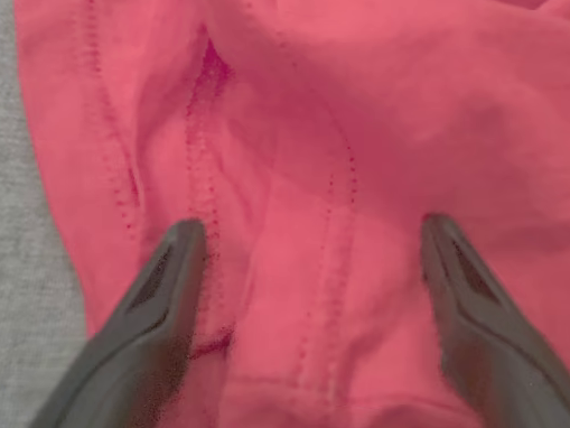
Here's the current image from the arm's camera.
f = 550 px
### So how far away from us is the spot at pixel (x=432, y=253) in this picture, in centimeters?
9.4 cm

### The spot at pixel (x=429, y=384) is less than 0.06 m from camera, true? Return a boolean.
false

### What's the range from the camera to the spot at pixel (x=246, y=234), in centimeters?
10.6 cm

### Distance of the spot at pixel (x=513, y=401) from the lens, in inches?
2.7 in

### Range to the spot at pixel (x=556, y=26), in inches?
4.2 in

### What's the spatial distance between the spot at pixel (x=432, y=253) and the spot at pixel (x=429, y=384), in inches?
0.9 in

